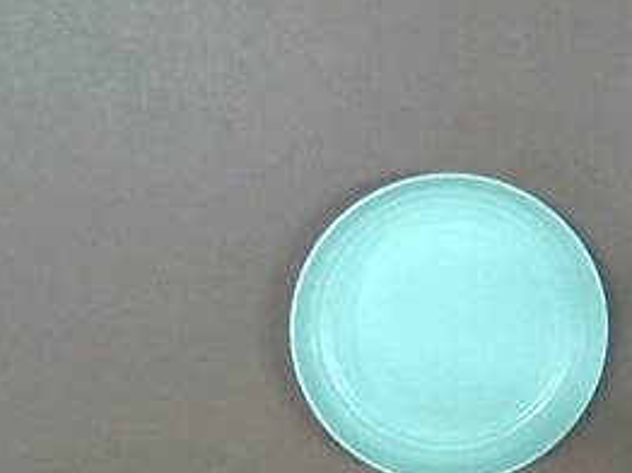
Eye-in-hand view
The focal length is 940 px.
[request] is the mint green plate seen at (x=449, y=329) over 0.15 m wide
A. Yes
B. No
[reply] A
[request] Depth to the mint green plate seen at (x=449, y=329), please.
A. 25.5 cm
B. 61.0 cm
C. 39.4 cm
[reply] B
